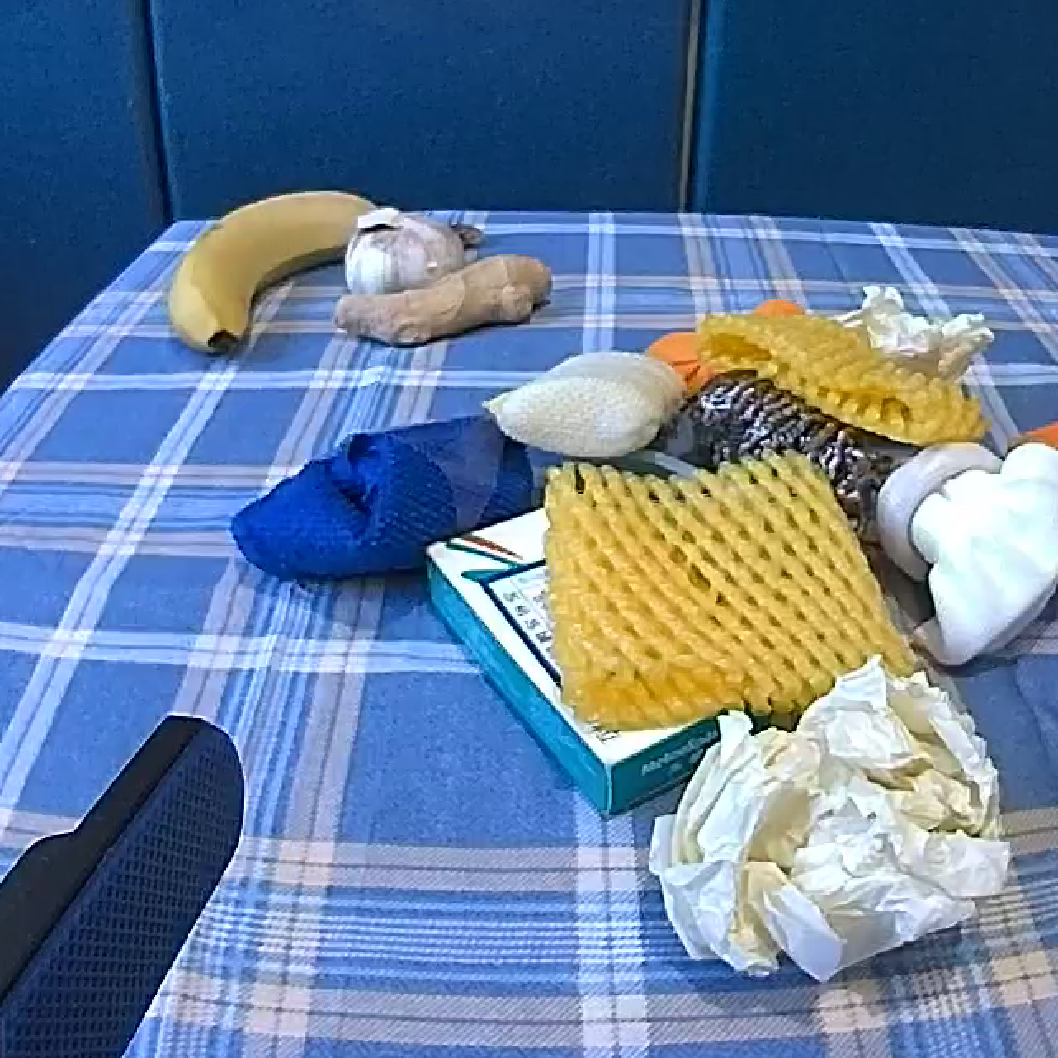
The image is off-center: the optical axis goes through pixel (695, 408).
Q: Report the vector from the camera to the banana as three numbers in cm, with axes x right, y down, z forward.
A: (-19.1, -9.0, 44.0)
Q: Using the camera axes x right, y down, z forward, what are the x, y, z coordinates of the ginger root in cm?
A: (-7.6, -5.9, 41.9)
Q: Taking the camera as the origin, where is the garlic bulb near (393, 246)? Express it as x, y, z in cm along x right, y down, z forward.
A: (-12.3, -8.0, 42.5)
